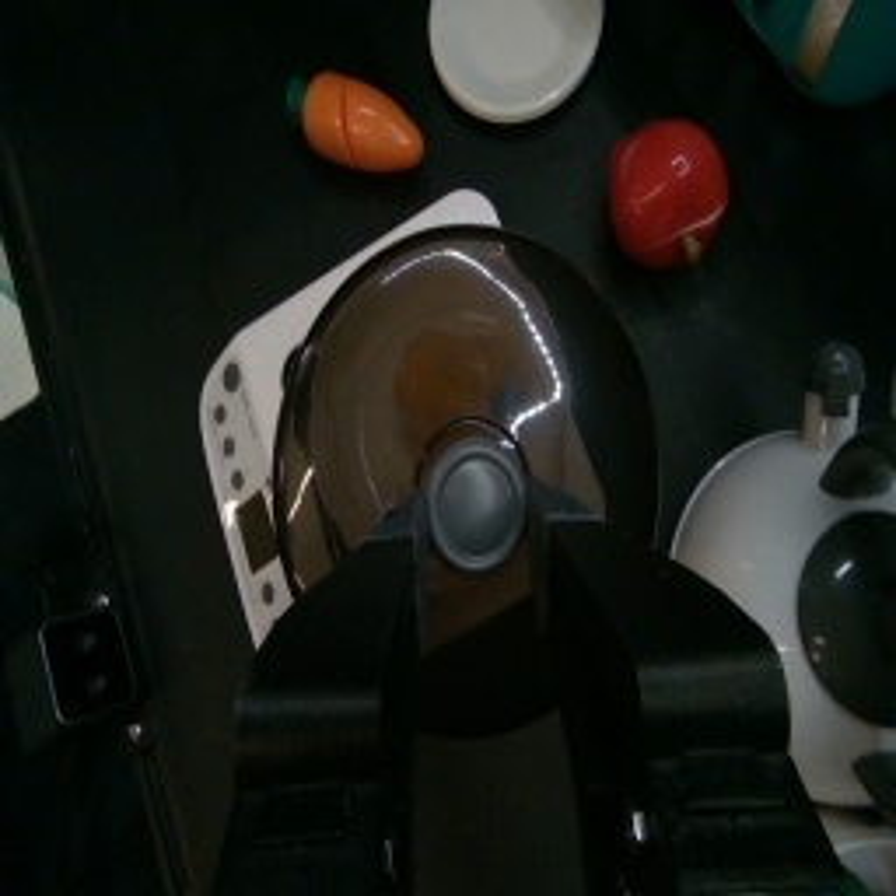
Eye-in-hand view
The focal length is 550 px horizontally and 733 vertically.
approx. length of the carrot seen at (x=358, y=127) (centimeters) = 9.0
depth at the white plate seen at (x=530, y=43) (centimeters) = 32.3
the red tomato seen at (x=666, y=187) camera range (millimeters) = 261
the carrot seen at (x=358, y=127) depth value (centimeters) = 30.7
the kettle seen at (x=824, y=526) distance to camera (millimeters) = 206
